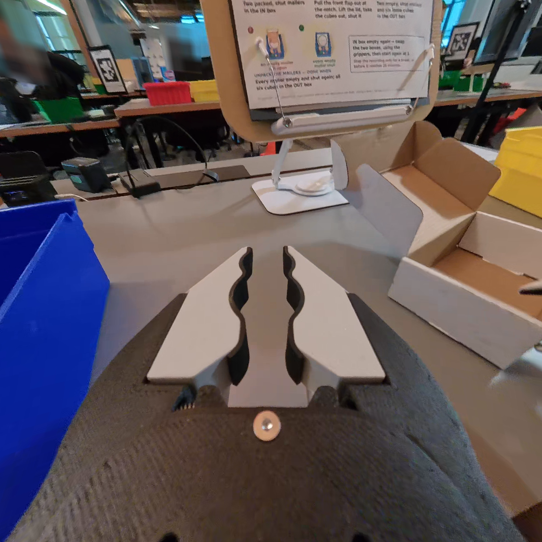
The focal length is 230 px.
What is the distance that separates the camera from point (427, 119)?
2.139 m

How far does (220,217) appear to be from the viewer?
403mm

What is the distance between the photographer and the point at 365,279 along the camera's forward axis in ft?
0.893

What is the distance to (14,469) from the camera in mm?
105

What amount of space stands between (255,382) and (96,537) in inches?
6.22

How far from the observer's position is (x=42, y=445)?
4.92 inches

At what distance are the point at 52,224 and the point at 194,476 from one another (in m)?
0.289

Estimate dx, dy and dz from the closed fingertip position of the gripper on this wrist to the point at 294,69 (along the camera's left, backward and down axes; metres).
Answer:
(-0.029, -0.136, -0.240)

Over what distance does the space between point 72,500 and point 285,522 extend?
0.038m

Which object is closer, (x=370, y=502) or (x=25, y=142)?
(x=370, y=502)

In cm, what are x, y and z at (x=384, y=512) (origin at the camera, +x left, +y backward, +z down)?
(-2.0, -3.9, 4.2)

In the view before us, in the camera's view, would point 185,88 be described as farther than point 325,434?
Yes

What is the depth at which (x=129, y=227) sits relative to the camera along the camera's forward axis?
0.385 m

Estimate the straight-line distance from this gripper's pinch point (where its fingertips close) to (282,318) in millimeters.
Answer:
103

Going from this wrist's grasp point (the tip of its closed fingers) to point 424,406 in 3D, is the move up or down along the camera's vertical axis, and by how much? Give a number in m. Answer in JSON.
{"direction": "down", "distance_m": 0.049}

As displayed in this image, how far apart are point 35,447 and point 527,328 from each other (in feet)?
1.017

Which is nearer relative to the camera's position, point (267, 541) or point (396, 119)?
point (267, 541)

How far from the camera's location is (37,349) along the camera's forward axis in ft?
0.441

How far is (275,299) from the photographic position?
0.253m

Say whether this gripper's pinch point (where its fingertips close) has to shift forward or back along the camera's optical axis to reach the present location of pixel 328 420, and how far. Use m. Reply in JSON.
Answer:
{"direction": "back", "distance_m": 0.101}

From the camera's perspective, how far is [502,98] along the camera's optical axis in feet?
6.195

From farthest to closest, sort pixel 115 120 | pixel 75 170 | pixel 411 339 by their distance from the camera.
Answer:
pixel 115 120 > pixel 75 170 > pixel 411 339

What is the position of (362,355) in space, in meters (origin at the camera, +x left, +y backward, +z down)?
(-0.028, -0.070, 0.026)

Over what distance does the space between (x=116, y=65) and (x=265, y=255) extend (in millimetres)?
2602

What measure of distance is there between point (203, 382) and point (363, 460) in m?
0.042

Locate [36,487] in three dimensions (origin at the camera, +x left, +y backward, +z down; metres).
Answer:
(0.119, -0.116, 0.110)

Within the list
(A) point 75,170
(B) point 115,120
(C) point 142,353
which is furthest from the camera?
(B) point 115,120
